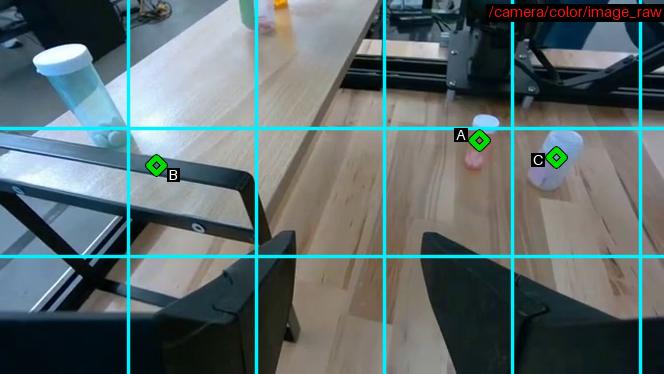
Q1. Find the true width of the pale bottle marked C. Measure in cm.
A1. 3.5

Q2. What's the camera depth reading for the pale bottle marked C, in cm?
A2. 33.5

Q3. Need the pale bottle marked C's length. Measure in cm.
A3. 6.7

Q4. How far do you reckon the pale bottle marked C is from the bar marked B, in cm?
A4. 35.6

